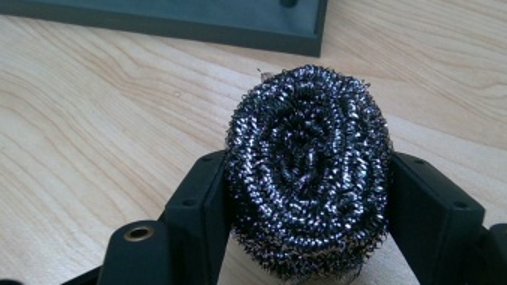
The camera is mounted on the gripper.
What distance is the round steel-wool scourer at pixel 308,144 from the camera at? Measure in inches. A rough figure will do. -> 3 in
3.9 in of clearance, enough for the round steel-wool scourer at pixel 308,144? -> yes
